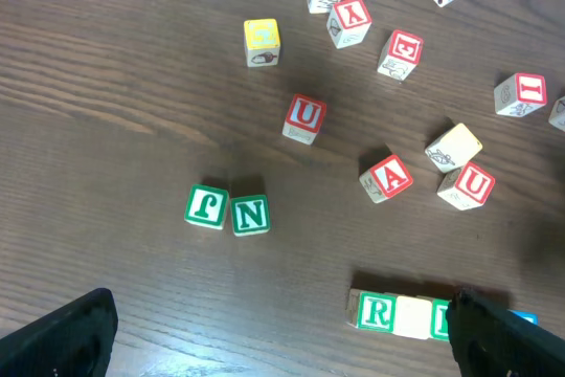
Would it be wrong to deny that the green-edged cube located at (x=437, y=331) is to the right of the yellow-topped cube located at (x=261, y=36), from the camera's perspective?
Answer:
yes
If the picture were flipped upside down, would the green-edged cube located at (x=437, y=331) be above the green-faced cube located at (x=207, y=200)?
Answer:
yes
If the green-edged cube located at (x=437, y=331) were moved across to the opposite side of the gripper, which way would it go in the image, left or right?
Answer:
left
If the green-faced cube located at (x=207, y=200) were moved to the opposite side of the gripper, would it then be to the left of the gripper from the camera's view?
Answer:
no
If this image were a map with north pointing down, which of the green-edged cube located at (x=437, y=331) or the yellow-topped cube located at (x=261, y=36) would lie further north?
Answer:
the green-edged cube
